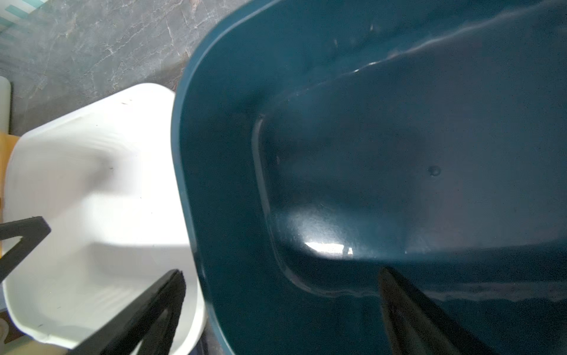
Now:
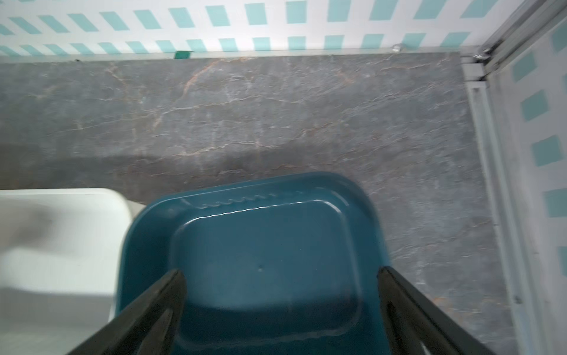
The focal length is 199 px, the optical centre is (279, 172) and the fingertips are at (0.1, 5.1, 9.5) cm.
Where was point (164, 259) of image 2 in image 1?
[254, 178]
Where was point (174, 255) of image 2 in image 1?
[264, 170]
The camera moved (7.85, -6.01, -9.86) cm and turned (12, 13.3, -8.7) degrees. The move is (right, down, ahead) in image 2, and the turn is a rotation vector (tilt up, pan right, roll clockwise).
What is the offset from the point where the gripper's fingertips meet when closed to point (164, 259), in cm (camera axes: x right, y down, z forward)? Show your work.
In image 1: (254, 178)
Lens distortion: small, but non-square pixels can throw off triangulation
Estimated depth ≈ 23.2 cm
Right of the camera ≈ -13.4 cm
Down from the camera ≈ 9.5 cm
From the fingertips = (right, down, depth) - fingertips = (-13.4, 9.5, 23.2) - (0.1, 5.1, 9.5) = (-13.5, 4.4, 13.7) cm
Between the fingers? no
